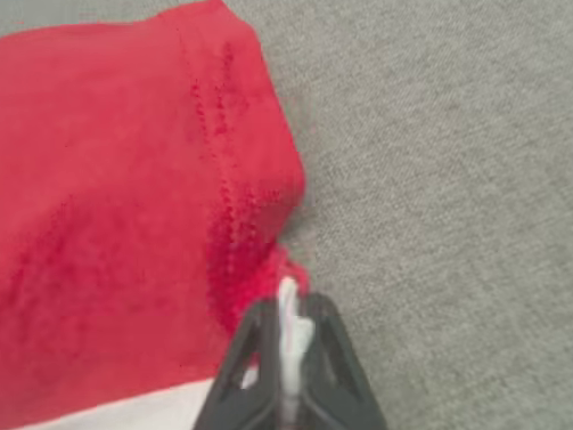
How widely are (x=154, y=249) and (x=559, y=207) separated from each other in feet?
0.263

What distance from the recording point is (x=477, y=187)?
0.119m

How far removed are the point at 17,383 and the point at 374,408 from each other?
6.9 cm

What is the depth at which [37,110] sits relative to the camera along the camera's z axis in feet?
0.409

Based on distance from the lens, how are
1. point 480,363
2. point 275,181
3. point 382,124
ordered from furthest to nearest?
point 382,124
point 275,181
point 480,363

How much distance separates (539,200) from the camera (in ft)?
0.373

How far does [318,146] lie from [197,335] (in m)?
0.057

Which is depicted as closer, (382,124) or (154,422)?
(154,422)

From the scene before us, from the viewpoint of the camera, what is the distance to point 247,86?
130 millimetres

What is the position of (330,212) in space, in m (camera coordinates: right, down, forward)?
(0.010, 0.000, 0.125)

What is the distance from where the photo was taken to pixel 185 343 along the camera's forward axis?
0.106 metres

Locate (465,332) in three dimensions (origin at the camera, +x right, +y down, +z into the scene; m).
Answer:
(0.032, 0.021, 0.099)

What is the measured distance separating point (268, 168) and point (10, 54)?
0.073 m

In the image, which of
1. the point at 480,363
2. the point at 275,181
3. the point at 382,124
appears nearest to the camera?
the point at 480,363

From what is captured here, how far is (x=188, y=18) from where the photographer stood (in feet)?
0.472

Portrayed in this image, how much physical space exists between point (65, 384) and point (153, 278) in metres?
0.026

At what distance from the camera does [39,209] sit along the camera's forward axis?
107mm

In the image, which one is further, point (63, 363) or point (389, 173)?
point (389, 173)

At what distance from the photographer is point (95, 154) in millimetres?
115

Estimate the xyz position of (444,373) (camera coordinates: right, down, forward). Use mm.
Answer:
(27, 27, 95)

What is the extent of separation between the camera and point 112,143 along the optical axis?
0.117 m

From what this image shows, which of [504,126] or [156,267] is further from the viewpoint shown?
[504,126]

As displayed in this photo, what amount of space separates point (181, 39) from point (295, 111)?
3.4cm
